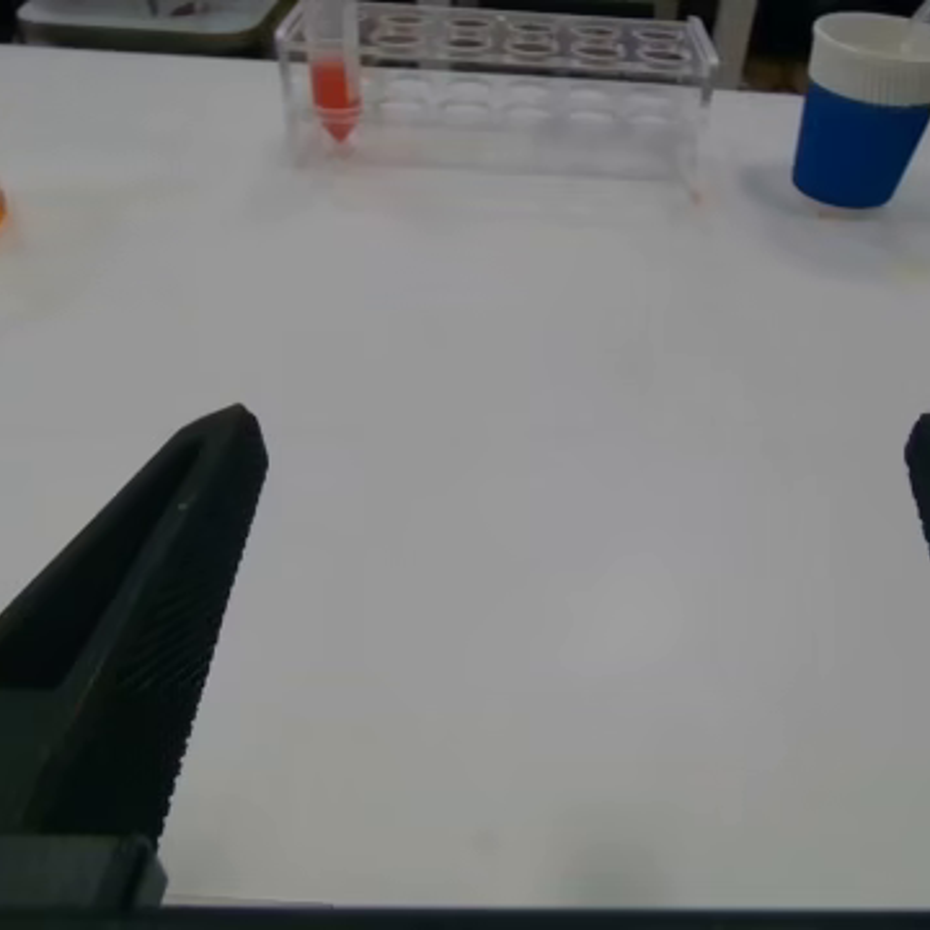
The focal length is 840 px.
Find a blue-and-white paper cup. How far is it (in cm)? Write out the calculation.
Position in the image: (882, 55)
Edges: (803, 101), (928, 121)
Apparent span = √((928 − 803)² + (121 − 101)²) = 127 px
Physical span ≈ 6.6 cm
Distance = focal length × physical span ÷ apparent span = 840 × 6.6 ÷ 127 = 43.7 cm
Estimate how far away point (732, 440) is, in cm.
34.3
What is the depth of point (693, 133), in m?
0.50
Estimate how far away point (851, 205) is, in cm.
48.1
